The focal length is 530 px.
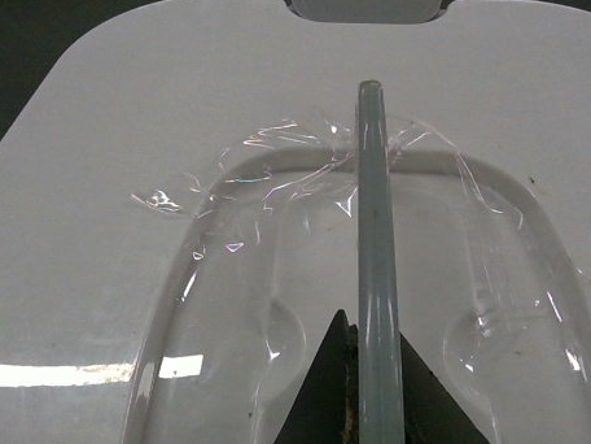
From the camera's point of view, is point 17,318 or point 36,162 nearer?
point 17,318

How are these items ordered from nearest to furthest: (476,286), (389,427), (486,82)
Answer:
(389,427) < (476,286) < (486,82)

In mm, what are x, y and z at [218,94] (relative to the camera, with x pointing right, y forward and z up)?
(-26, 178, 43)

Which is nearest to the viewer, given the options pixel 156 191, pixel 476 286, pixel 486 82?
pixel 476 286

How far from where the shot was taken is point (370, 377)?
73 mm

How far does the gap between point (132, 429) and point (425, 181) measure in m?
0.098

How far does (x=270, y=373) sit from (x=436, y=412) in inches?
1.96

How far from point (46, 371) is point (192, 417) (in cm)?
3.3

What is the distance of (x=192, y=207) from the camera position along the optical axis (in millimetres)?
144

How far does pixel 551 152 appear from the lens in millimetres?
155

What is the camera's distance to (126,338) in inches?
4.61

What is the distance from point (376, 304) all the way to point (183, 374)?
0.175ft

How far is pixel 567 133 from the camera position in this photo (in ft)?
0.527

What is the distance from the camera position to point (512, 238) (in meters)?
0.134

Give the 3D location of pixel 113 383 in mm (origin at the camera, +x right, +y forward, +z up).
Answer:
(-38, 109, -33)

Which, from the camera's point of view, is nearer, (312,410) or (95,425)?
(312,410)

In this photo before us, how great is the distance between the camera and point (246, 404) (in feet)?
0.353

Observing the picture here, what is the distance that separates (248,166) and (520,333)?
86 mm

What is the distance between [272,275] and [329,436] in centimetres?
6.5

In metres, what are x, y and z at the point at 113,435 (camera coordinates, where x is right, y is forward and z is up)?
(-0.035, 0.102, -0.041)

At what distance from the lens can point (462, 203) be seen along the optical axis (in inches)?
5.65

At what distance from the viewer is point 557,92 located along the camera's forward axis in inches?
6.86

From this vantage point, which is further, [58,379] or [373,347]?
[58,379]
